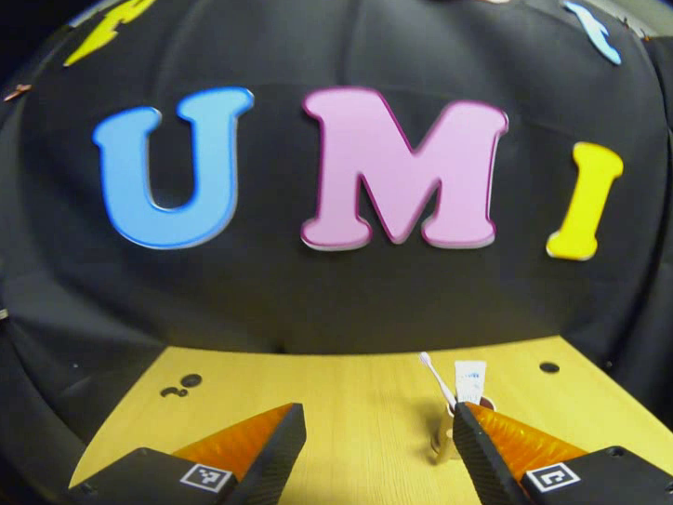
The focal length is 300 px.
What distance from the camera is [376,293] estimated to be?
52.4 cm

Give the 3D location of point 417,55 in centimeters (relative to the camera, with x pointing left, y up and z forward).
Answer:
(-10.8, 35.1, 35.3)

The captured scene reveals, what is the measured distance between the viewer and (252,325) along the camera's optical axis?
56.1cm

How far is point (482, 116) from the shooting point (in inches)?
15.16

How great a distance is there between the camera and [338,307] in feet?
1.757

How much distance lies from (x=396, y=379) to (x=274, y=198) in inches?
16.02

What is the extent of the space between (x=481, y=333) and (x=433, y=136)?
0.451 meters

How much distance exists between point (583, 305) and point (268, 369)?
28.77 inches

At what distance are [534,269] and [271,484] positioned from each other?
58.9 centimetres

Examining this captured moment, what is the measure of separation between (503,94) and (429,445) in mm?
623

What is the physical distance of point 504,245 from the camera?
0.478m

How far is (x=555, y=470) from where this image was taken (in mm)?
46

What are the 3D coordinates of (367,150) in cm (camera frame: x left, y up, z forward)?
(-4.2, 17.3, 41.7)

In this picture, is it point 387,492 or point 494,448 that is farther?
point 387,492

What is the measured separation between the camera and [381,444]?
1.085 feet

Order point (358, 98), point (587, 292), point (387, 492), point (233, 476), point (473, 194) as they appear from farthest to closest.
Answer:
point (587, 292) > point (473, 194) > point (358, 98) > point (387, 492) > point (233, 476)

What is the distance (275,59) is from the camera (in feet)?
1.169

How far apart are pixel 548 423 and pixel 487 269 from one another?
339mm

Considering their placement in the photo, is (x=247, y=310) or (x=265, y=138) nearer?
(x=265, y=138)

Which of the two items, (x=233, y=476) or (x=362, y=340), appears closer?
(x=233, y=476)

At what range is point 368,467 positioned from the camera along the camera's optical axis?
29.0 cm

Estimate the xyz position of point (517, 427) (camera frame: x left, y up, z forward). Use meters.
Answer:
(-0.073, -0.082, 0.086)

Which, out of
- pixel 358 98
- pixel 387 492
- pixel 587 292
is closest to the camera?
pixel 387 492
